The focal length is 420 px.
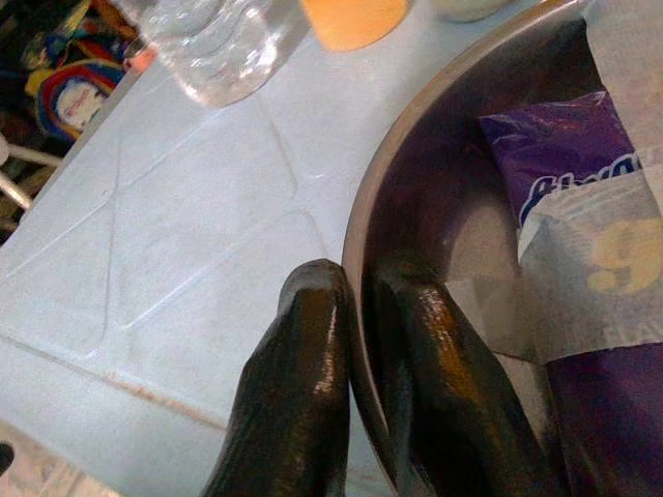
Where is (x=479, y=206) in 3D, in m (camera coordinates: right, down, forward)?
(0.052, -0.012, 0.138)

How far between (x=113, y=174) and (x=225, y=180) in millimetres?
107

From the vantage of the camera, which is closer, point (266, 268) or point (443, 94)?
point (443, 94)

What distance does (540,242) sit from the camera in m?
0.108

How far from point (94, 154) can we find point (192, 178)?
12.6 cm

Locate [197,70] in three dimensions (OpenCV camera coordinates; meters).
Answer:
(-0.073, -0.098, 0.234)

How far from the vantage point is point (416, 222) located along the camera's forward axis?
129mm

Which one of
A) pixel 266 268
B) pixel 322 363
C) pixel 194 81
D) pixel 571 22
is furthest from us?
pixel 194 81

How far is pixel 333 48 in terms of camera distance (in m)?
0.237

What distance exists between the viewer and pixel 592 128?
4.34 inches

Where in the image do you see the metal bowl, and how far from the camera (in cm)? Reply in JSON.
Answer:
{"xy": [434, 136], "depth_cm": 12.6}

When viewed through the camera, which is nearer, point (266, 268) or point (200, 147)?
point (266, 268)

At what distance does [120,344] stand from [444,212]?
150 millimetres

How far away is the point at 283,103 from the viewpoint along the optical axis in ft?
0.760

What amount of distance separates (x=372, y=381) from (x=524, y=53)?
0.110m

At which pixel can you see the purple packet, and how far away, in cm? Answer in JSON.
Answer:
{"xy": [579, 207], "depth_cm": 10.3}

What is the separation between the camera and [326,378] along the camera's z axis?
0.203 feet

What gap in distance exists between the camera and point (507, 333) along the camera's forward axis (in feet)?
0.370

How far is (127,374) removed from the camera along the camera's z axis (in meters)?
0.173
